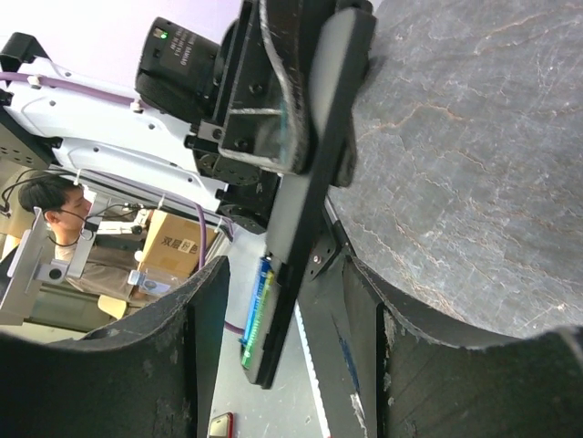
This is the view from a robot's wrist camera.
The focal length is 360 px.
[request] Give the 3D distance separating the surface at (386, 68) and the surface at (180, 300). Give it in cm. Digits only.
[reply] 49.6
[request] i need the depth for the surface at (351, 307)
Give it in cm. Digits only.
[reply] 12.9
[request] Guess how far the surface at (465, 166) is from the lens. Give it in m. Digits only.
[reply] 0.323
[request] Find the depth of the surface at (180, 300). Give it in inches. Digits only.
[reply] 3.8
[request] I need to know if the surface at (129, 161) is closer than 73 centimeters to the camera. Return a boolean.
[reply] true
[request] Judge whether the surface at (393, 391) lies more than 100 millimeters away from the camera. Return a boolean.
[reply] false
